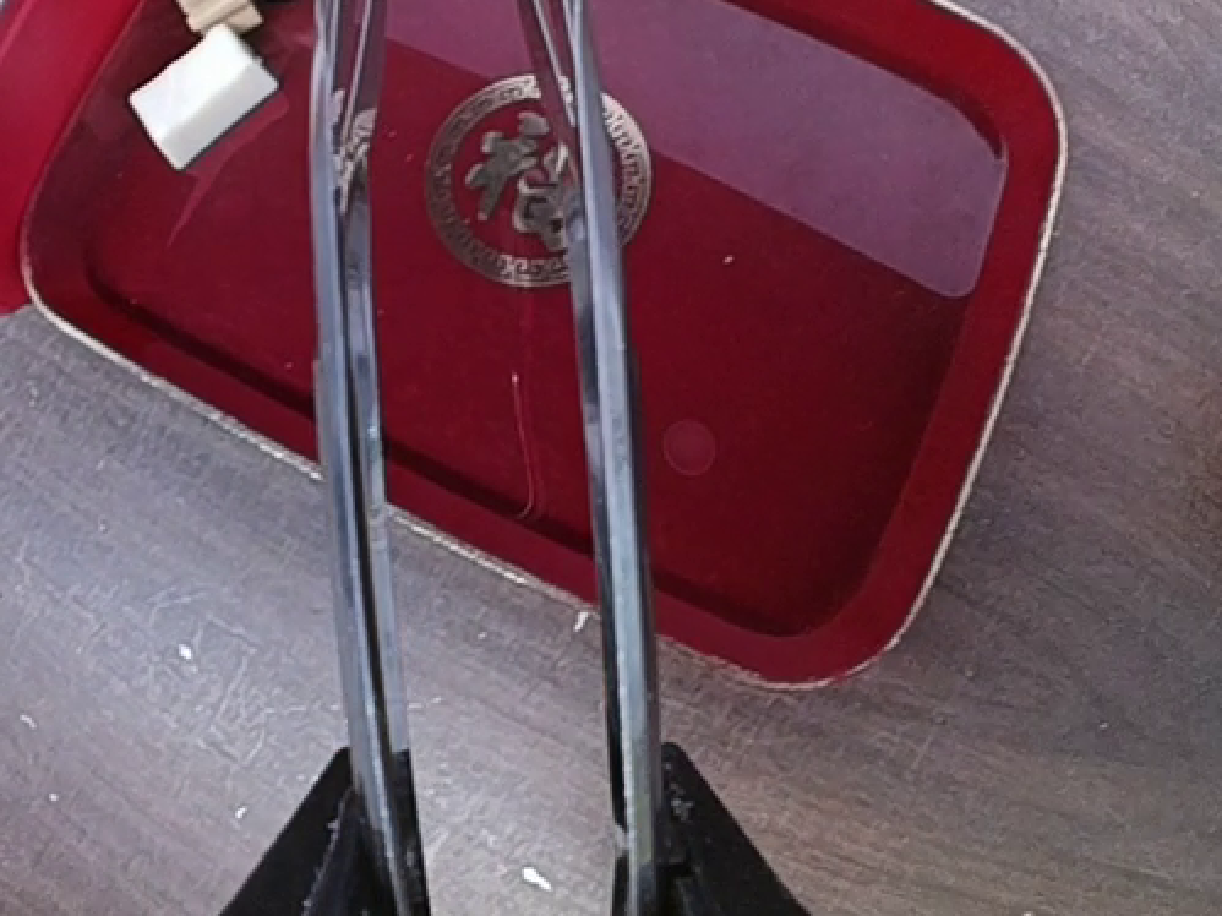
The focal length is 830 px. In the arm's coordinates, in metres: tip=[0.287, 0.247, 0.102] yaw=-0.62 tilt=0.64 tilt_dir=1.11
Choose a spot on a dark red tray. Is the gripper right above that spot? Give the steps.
Dark red tray: at (804, 368)
Going straight down, the gripper lands at: (558, 658)
Offset right in the picture ≈ 0.060 m
Offset up in the picture ≈ 0.065 m
Picture right, in the arm's axes = (cos(yaw), sin(yaw)) = (cos(-0.62), sin(-0.62)) = (0.814, -0.581)
Picture up, in the arm's axes = (-sin(yaw), cos(yaw)) = (0.581, 0.814)
Move = offset right × picture right + offset up × picture up = 0.060 × (0.814, -0.581) + 0.065 × (0.581, 0.814) = (0.087, 0.018) m
Goal = tip + move = (0.287, 0.247) + (0.087, 0.018) = (0.374, 0.265) m
Distance to move = √(0.087² + 0.018²) = 0.089 m
Lined up (within 0.02 m)? 0.089 ≥ 0.02, so no
